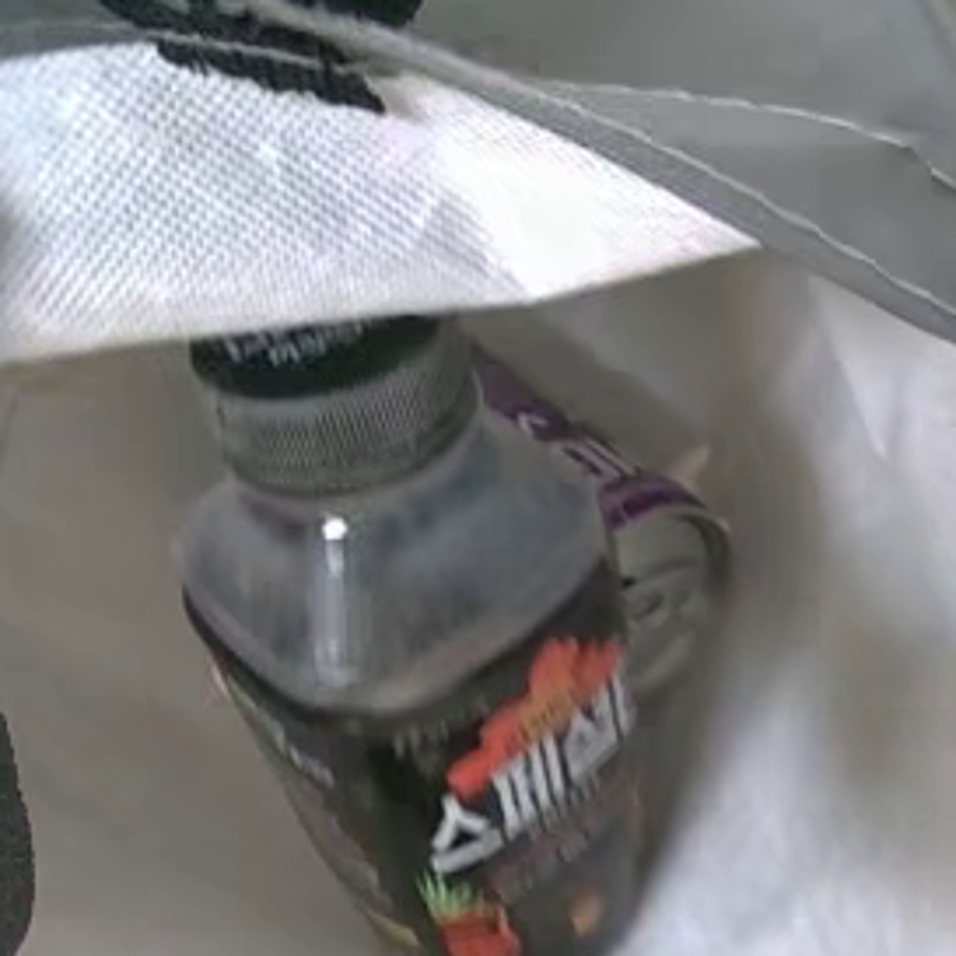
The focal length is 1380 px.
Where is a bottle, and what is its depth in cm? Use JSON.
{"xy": [397, 565], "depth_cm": 21.7}
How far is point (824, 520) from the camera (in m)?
0.32
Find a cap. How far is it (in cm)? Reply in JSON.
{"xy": [327, 407], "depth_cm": 20.1}
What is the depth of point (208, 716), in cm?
32.7
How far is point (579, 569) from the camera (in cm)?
23.2
